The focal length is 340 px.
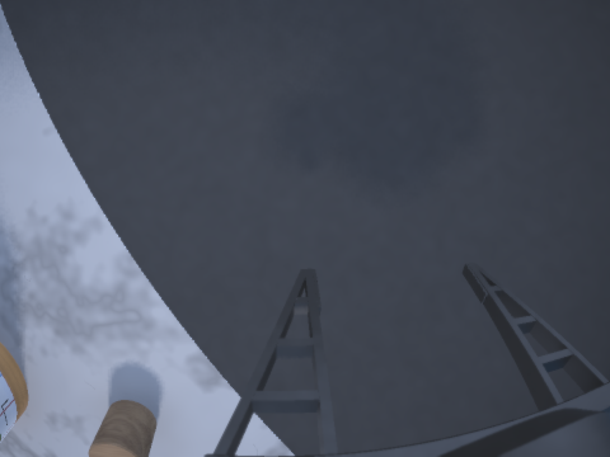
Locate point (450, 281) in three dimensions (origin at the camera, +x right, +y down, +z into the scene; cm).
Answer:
(7.7, 2.7, 16.8)

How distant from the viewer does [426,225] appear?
0.159 m

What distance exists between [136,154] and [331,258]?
9.6cm

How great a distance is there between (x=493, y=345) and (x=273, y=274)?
148mm

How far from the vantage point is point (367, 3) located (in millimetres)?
137

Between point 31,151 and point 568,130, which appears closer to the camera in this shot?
point 31,151

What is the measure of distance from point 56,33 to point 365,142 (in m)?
0.155

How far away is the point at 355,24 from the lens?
0.453 feet

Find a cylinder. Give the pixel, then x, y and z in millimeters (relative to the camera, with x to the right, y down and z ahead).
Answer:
(125,432), at (-79, 93, 119)

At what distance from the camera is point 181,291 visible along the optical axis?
5.55 inches

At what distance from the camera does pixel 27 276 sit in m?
0.124

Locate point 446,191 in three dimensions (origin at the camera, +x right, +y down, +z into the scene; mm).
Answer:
(71, -18, 159)

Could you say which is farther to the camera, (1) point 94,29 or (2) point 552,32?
(2) point 552,32

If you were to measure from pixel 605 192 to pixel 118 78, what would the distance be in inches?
12.68

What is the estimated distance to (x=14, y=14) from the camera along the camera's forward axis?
101mm

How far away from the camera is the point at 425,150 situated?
154 millimetres

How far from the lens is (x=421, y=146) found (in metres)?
0.153

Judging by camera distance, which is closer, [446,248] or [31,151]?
[31,151]
